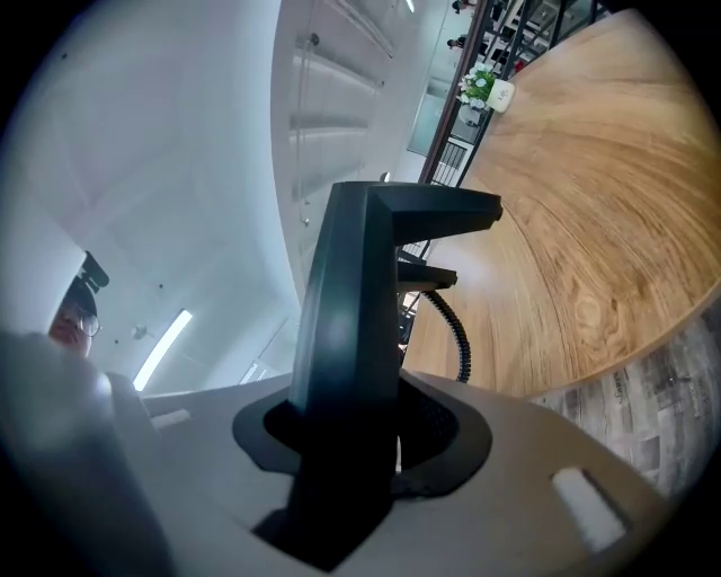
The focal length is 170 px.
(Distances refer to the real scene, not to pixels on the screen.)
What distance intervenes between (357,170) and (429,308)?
6.43 metres

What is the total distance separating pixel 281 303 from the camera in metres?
3.51

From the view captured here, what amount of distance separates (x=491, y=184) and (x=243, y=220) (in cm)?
269.0

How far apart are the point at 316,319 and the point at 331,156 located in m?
5.04

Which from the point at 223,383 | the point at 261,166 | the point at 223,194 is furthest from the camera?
the point at 223,383

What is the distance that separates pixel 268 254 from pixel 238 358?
2156mm

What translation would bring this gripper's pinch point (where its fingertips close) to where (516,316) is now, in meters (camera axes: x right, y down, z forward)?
(0.228, -0.011, 0.086)

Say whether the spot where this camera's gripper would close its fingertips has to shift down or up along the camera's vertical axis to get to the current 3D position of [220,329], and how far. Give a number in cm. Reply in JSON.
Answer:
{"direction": "down", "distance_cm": 72.1}

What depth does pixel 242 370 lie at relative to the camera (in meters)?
2.66

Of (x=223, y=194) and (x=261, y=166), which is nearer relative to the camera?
(x=261, y=166)

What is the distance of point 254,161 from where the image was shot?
1301mm

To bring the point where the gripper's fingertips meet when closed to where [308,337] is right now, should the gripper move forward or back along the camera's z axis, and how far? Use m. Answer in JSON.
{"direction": "back", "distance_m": 0.039}

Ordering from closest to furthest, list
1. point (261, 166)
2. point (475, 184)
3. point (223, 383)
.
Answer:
point (475, 184), point (261, 166), point (223, 383)

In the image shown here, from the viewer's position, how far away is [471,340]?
0.28 metres

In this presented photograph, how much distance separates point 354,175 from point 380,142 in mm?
1474

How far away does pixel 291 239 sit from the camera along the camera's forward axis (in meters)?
2.10

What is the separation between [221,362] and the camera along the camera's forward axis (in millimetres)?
2526

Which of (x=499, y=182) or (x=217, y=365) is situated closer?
(x=499, y=182)

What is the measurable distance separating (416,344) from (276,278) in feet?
9.33

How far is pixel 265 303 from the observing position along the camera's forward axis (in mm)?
3322

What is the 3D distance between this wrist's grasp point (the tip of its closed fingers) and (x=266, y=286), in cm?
360.2

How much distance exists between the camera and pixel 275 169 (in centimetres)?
131.5

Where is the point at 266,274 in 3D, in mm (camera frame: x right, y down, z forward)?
(-1761, -233, 2888)

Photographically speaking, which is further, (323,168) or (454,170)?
(454,170)

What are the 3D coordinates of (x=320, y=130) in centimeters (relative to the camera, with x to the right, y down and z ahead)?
(-89.5, -337.4, 283.8)

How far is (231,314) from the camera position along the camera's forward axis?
271.2 centimetres

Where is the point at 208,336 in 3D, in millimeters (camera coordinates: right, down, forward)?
(-2652, 855, 2301)
